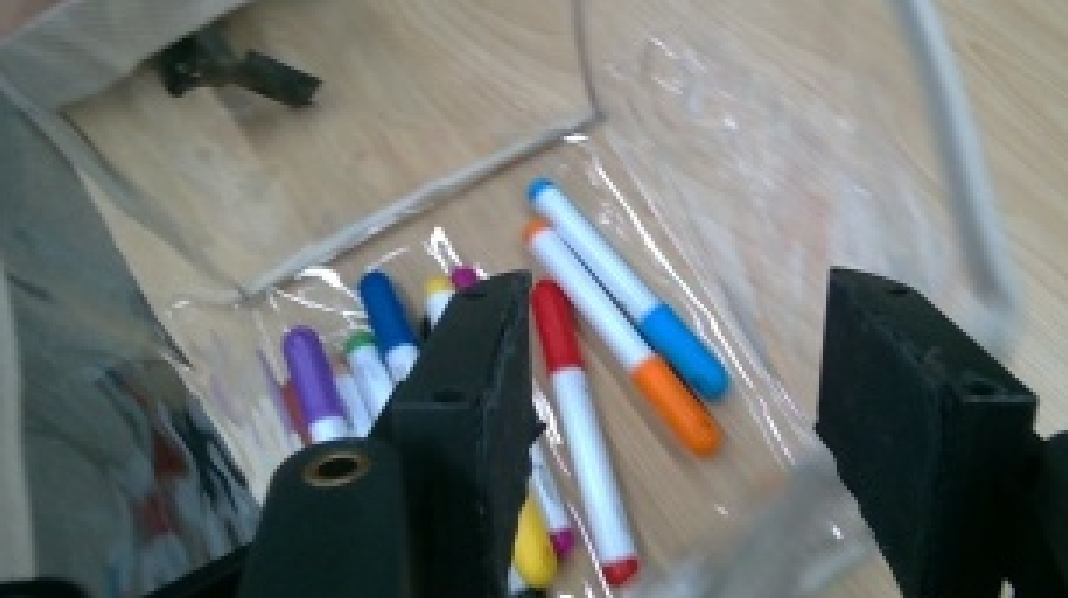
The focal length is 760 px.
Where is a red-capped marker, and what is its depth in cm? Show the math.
Pixel: (614, 543)
Endpoints: (543, 280), (623, 581)
Size in the image = √((623 - 543)² + (581 - 280)²) = 311 px
Physical size ≈ 13.1 cm
Depth = focal length · physical size / size in the image = 760 · 13.1 / 311 = 32.0 cm
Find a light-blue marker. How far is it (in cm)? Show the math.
Pixel: (663, 330)
Endpoints: (529, 187), (724, 393)
Size in the image = √((724 - 529)² + (393 - 187)²) = 284 px
Physical size ≈ 13.4 cm
Depth = focal length · physical size / size in the image = 760 · 13.4 / 284 = 35.9 cm
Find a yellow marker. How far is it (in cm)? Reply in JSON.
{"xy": [537, 564], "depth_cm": 29.0}
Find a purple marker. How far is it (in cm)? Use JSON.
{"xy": [302, 351], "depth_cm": 33.1}
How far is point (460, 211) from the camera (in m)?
0.380
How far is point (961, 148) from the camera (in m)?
0.132
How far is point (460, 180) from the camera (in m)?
0.380
